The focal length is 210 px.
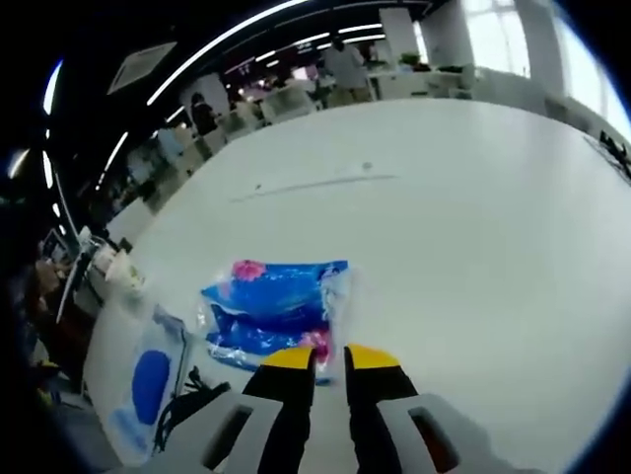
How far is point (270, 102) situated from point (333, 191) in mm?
2189

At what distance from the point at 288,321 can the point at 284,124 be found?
2.645ft

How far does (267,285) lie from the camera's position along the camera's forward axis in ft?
0.591

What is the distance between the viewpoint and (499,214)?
0.574ft

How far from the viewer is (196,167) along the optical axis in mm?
3187

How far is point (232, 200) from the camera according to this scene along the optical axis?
373 mm

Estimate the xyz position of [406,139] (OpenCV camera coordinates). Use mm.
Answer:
(158, -208, 344)

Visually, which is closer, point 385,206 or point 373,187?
point 385,206

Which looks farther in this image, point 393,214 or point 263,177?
point 263,177

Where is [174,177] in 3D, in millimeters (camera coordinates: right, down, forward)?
(-3314, -1532, 3514)

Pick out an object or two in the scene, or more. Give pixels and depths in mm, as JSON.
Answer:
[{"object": "small blue packet", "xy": [279, 312], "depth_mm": 154}]

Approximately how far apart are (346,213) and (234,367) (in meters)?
0.205

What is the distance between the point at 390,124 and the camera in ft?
1.387

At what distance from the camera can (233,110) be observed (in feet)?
6.483

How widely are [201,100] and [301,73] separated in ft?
5.049

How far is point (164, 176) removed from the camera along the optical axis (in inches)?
133.48

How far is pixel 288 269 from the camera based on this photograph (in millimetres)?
209
